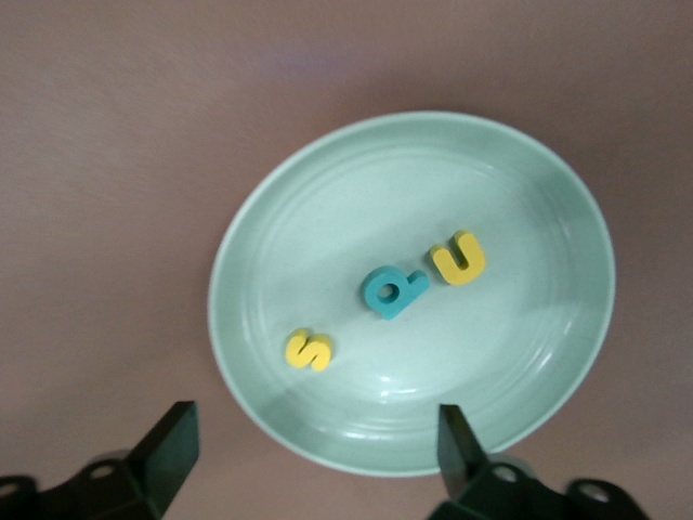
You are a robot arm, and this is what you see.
the green plate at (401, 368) sideways distance from gripper	Right: 4.1 cm
remaining stroke from fingertips to the green plate	7.5 cm
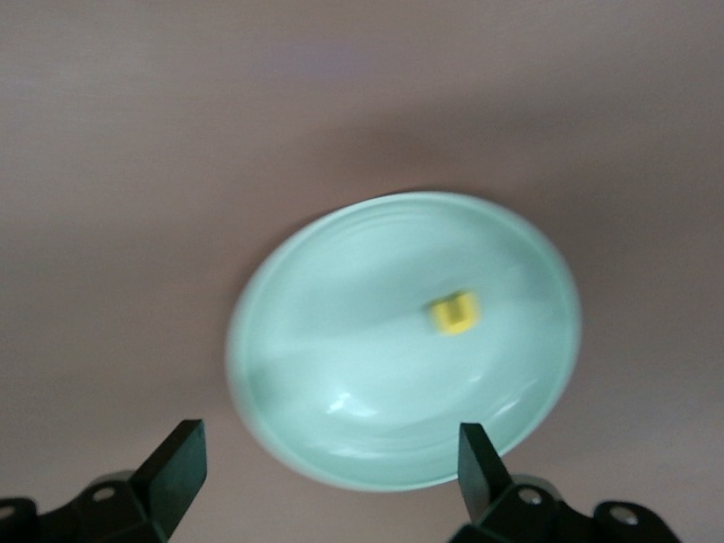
the green plate at (328, 339) sideways distance from gripper	Left: 1.0 cm
remaining stroke from fingertips to the green plate at (328, 339)	10.1 cm
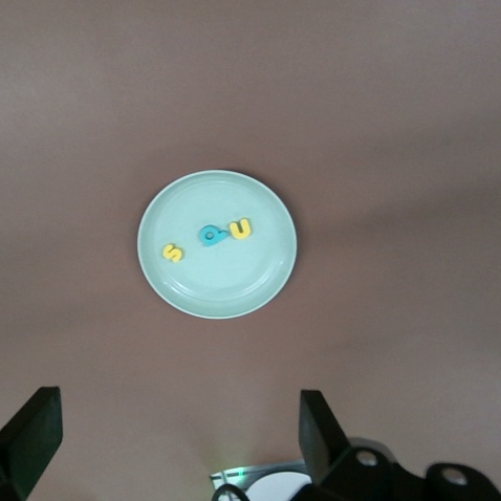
the green plate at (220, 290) sideways distance from gripper	Right: 2.7 cm
remaining stroke from fingertips to the green plate	38.3 cm
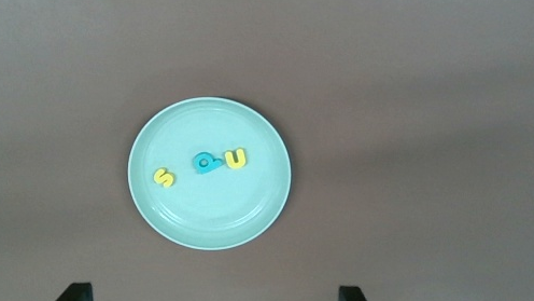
the green plate at (211, 211) sideways distance from gripper	Left: 3.2 cm
remaining stroke from fingertips to the green plate at (211, 211)	37.3 cm
